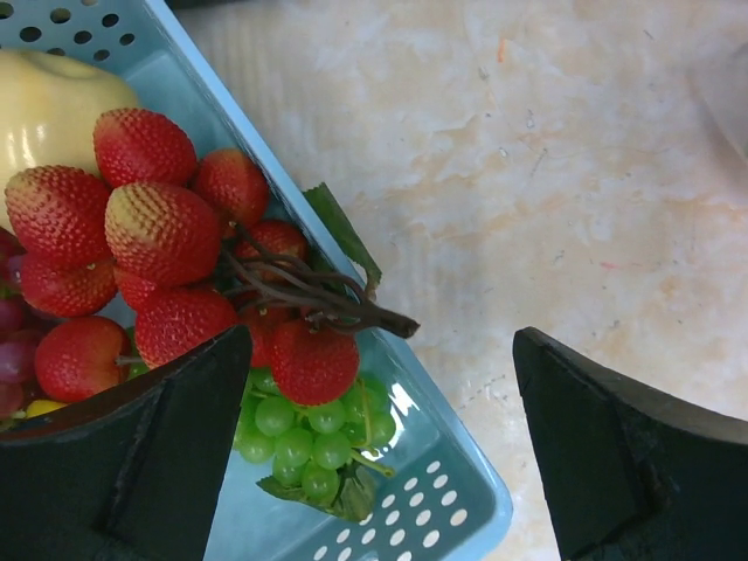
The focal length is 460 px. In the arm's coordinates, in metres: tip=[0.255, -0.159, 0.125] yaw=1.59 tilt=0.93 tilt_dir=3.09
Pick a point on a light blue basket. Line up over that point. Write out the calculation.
Light blue basket: at (445, 508)
Where the gripper would land: (382, 339)
Error right in the picture ~ 0.031 m
Error up in the picture ~ -0.081 m
Picture right, in the arm's axes = (cos(yaw), sin(yaw)) = (cos(1.59), sin(1.59)) = (-0.019, 1.000)
Picture up, in the arm's axes = (-sin(yaw), cos(yaw)) = (-1.000, -0.019)
Move = error right * picture right + error up * picture up = 0.031 * (-0.019, 1.000) + (-0.081) * (-1.000, -0.019) = (0.080, 0.033) m
Target = tip + move = (0.255, -0.159) + (0.080, 0.033) = (0.335, -0.126) m
Length of the move = sqrt(0.080**2 + 0.033**2) = 0.087 m
Lined up before moving (within 0.02 m)? 0.087 >= 0.02, so no
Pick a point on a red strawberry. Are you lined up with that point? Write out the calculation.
Red strawberry: at (138, 145)
Where the gripper would land: (382, 339)
Error right in the picture ~ -0.089 m
Error up in the picture ~ 0.072 m
Picture right, in the arm's axes = (cos(yaw), sin(yaw)) = (cos(1.59), sin(1.59)) = (-0.019, 1.000)
Picture up, in the arm's axes = (-sin(yaw), cos(yaw)) = (-1.000, -0.019)
Move = error right * picture right + error up * picture up = -0.089 * (-0.019, 1.000) + 0.072 * (-1.000, -0.019) = (-0.070, -0.090) m
Target = tip + move = (0.255, -0.159) + (-0.070, -0.090) = (0.185, -0.249) m
Length of the move = sqrt((-0.070)**2 + (-0.090)**2) = 0.114 m
Lined up (within 0.02 m)? 0.114 >= 0.02, so no
